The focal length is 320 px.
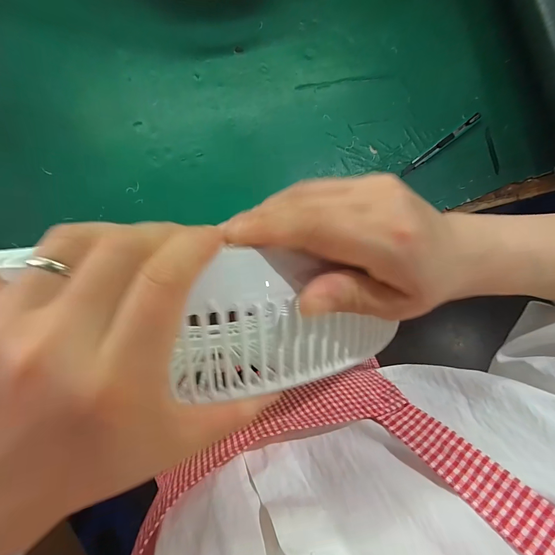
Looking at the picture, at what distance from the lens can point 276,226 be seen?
0.446 feet

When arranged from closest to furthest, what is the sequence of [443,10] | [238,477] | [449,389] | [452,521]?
1. [452,521]
2. [238,477]
3. [449,389]
4. [443,10]

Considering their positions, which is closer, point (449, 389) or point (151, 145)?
point (449, 389)

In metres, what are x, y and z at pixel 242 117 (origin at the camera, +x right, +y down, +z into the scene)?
(-0.055, -0.248, 0.491)

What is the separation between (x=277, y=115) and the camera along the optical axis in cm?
49.6

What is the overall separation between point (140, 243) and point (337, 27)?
0.583m

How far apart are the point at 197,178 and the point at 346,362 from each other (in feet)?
1.312

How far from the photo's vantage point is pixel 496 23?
509 millimetres

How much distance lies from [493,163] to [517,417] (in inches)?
19.35

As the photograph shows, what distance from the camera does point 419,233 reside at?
0.445 feet

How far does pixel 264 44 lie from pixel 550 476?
60.3 centimetres

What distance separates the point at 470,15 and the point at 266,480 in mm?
726

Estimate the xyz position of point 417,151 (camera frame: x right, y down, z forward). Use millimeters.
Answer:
(227, -205, 515)

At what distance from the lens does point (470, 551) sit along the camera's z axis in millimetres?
136

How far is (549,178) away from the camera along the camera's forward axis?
0.520 meters

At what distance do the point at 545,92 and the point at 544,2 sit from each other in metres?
0.123

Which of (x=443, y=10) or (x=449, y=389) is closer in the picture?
(x=449, y=389)

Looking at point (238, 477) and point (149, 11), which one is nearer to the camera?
point (238, 477)

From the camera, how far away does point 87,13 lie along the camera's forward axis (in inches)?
18.93

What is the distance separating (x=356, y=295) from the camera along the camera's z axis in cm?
14.4

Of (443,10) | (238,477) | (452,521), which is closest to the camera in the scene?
(452,521)

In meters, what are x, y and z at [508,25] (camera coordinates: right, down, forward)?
(0.363, -0.397, 0.499)

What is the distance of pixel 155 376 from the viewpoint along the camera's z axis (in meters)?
0.111
